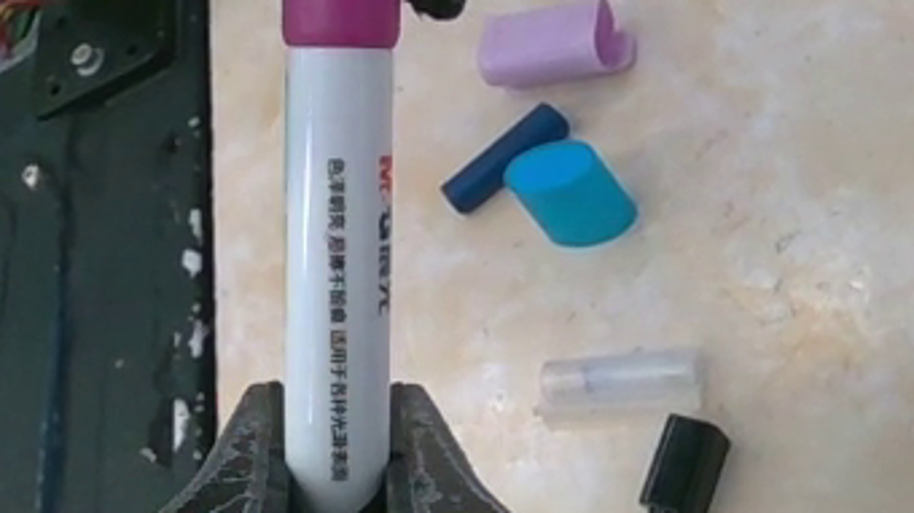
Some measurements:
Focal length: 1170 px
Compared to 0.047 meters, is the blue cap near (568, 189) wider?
No.

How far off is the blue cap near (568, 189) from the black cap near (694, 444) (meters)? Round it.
Around 0.07 meters.

